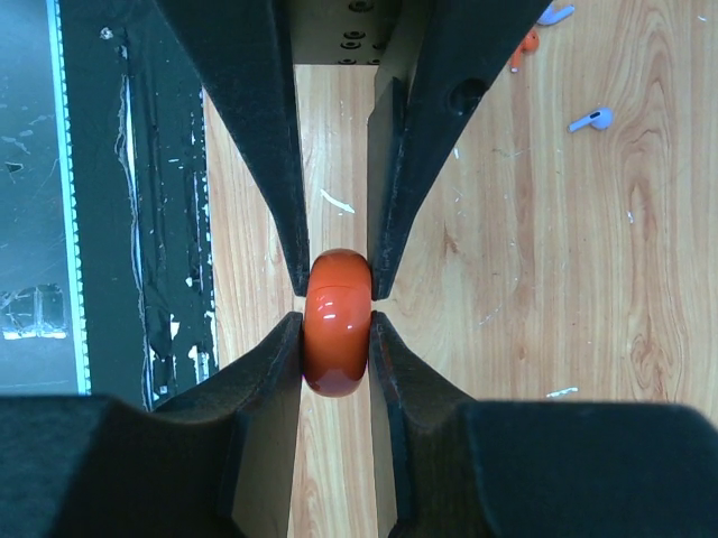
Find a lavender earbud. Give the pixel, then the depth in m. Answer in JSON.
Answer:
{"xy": [590, 118], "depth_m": 0.344}

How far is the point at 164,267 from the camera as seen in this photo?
377 mm

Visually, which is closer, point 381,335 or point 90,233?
point 381,335

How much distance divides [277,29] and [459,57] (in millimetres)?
34

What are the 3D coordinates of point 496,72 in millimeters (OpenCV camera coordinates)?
(28, -39, 87)

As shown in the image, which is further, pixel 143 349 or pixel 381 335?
pixel 143 349

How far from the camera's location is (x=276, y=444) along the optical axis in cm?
9.3

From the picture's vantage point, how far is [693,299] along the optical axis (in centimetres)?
35.7

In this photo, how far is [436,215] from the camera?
0.364 metres

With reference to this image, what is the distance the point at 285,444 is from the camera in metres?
0.105

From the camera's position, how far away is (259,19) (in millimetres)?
73

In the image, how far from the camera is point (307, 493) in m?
0.383

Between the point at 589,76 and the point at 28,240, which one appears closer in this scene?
the point at 589,76

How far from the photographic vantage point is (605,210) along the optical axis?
1.169 feet

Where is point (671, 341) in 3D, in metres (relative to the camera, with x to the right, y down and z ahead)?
(0.263, 0.063, 0.360)

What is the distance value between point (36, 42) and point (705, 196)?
575 millimetres

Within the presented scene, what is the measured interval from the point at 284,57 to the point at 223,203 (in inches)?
12.03

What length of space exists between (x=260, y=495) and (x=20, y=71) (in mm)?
453
